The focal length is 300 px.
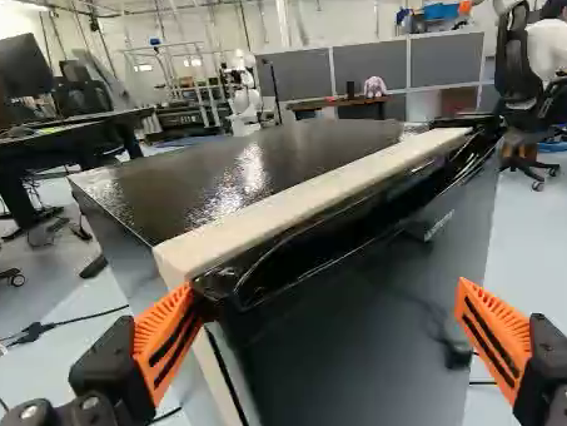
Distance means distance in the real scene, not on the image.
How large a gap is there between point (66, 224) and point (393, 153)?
309.5 cm

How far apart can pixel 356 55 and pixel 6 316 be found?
11.183 feet

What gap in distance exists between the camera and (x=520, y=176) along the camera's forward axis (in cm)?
216.7

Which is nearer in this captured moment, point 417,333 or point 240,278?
point 240,278

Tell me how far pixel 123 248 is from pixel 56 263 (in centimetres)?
225.1

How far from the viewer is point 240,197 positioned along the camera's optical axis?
269 millimetres

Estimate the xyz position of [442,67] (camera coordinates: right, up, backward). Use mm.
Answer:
(1813, 1678, -3190)

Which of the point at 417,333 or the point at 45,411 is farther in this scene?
the point at 417,333

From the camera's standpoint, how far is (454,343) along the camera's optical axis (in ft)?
1.404

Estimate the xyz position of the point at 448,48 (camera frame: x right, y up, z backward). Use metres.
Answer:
(1.847, 1.858, -3.116)

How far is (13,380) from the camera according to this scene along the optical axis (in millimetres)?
1246

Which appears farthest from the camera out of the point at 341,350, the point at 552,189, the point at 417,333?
the point at 552,189

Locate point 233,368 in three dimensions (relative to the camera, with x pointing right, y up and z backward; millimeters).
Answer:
(-29, -92, -182)

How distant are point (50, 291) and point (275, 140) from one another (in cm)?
189.8

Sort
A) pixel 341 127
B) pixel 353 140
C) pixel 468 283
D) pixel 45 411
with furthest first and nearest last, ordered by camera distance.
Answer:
pixel 341 127, pixel 353 140, pixel 468 283, pixel 45 411

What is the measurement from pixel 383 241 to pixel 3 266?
9.107 ft

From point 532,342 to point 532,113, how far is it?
2.496 metres

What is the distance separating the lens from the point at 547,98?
1.704 metres

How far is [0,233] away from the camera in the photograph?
2779 mm

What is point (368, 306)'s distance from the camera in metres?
0.232

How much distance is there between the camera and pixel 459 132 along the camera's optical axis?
375mm

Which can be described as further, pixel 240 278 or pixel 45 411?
pixel 240 278

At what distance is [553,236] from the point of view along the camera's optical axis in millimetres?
1387
